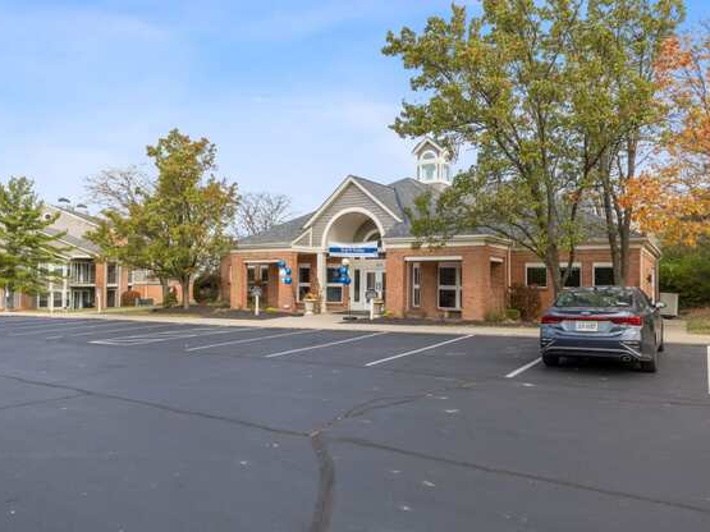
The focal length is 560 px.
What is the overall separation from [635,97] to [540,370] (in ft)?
33.0

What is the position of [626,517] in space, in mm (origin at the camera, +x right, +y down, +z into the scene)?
(1870, 1733, 3861)

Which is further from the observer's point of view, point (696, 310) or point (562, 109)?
point (696, 310)

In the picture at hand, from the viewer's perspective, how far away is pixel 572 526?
147 inches

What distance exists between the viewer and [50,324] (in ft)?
79.5

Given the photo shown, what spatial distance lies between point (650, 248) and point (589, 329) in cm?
1899

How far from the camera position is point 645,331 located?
9.52m

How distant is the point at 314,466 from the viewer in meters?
4.99

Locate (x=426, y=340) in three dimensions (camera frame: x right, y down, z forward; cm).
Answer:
(201, 210, 1574)

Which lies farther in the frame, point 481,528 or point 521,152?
point 521,152

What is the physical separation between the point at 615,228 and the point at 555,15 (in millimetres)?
8584

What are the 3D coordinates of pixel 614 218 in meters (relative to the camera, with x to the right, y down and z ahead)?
(10.77, -1.99, 23.22)

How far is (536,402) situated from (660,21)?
15840 mm

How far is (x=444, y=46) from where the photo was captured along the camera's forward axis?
17.9 meters

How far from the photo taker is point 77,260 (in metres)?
42.5

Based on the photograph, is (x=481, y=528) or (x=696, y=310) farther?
(x=696, y=310)

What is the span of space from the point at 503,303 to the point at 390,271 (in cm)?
490

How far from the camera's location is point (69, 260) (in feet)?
136

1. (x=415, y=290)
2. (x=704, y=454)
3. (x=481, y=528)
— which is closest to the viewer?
(x=481, y=528)

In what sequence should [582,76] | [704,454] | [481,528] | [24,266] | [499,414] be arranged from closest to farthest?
1. [481,528]
2. [704,454]
3. [499,414]
4. [582,76]
5. [24,266]

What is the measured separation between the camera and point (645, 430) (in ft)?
20.1

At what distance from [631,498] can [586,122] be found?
1391 cm

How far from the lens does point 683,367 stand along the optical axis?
10.4 metres
